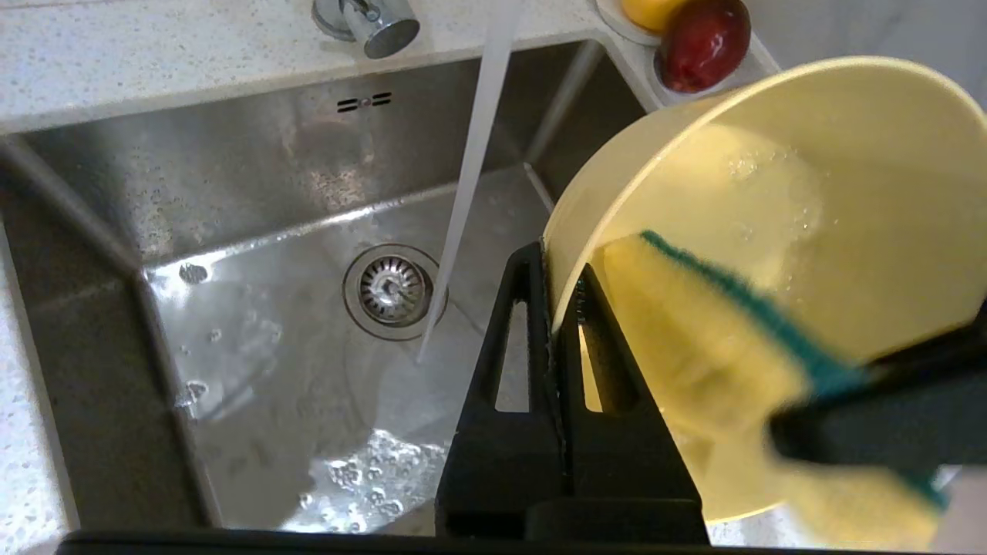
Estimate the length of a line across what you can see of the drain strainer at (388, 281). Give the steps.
Actual size ≈ 11.1 cm
Endpoints: (376, 336), (398, 244)
Apparent size = √((398 - 376)² + (336 - 244)²) = 95 px
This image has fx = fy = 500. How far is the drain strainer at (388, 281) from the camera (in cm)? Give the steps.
Distance from the camera = focal length × actual size / apparent size = 500 × 11.1 / 95 = 58.4 cm
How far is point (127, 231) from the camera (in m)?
0.439
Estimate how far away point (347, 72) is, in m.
0.413
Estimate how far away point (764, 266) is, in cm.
17.6
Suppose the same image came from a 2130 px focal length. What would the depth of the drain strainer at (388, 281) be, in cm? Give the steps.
Distance from the camera = focal length × actual size / apparent size = 2130 × 11.1 / 95 = 248.9 cm
